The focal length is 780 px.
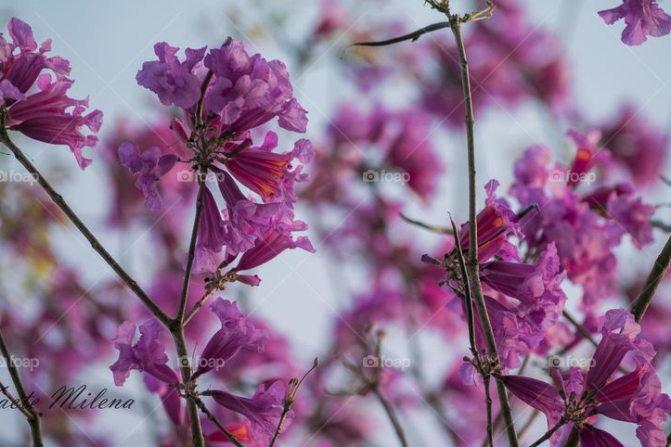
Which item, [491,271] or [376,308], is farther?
[376,308]

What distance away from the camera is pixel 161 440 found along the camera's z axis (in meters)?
3.77

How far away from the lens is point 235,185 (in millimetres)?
2020

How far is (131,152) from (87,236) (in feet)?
0.93

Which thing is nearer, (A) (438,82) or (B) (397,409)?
(B) (397,409)

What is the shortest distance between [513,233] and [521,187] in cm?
81

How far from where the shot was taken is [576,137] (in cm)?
300

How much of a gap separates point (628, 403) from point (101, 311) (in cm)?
435

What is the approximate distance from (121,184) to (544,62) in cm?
365

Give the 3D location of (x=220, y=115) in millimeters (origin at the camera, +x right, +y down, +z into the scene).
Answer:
(-277, -261, 1892)

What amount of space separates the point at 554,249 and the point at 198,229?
91 cm

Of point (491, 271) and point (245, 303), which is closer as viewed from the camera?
point (491, 271)

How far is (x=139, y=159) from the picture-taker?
1.98m

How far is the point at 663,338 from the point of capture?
4.98 meters

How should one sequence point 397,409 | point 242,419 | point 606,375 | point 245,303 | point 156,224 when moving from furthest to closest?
point 156,224 > point 397,409 > point 245,303 > point 242,419 > point 606,375

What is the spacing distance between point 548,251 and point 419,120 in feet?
12.6

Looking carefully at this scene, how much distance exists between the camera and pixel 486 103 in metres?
6.91

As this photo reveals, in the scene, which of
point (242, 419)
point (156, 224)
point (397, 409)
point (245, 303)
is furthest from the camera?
point (156, 224)

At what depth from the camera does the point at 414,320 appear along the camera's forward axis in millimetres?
4311

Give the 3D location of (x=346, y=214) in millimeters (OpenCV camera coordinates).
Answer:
(84, -66, 5843)

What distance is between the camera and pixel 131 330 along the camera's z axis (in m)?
1.94

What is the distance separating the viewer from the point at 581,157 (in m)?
2.91

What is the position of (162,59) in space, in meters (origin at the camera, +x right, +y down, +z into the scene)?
(-0.42, -0.40, 1.90)
